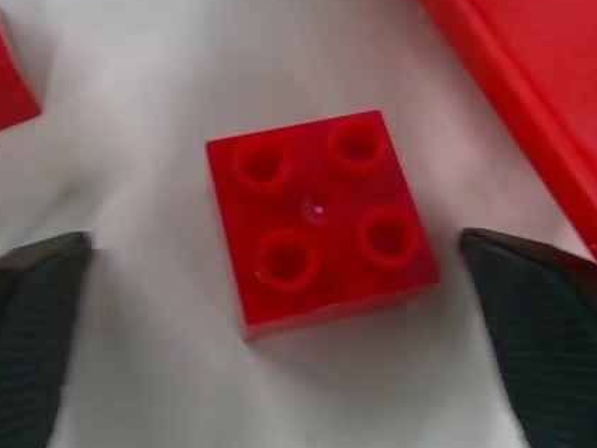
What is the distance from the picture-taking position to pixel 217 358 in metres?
0.102

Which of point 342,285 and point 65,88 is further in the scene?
point 65,88

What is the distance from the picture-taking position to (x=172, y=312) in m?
0.103

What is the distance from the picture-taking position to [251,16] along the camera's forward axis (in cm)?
12.7

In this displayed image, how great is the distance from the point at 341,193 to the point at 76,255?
0.044m

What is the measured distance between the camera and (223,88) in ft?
0.392

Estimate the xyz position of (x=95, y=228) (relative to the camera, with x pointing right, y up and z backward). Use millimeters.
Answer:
(-40, -1, -107)

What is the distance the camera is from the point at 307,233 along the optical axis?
0.297ft

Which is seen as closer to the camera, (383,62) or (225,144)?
(225,144)

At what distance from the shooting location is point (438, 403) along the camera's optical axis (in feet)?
0.337

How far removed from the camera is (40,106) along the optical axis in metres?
0.115

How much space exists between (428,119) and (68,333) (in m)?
0.082

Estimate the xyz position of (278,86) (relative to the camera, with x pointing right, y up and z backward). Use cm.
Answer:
(-0.5, 3.0, -12.1)

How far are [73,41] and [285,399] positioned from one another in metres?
0.089

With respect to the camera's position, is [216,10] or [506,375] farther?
[216,10]

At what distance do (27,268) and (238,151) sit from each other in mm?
38

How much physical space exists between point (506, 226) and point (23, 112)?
0.329 ft

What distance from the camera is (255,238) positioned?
3.56 inches

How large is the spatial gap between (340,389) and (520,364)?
0.033 m

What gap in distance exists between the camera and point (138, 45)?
4.76 inches

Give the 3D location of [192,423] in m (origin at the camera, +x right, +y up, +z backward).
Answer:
(-0.019, -0.035, -0.098)
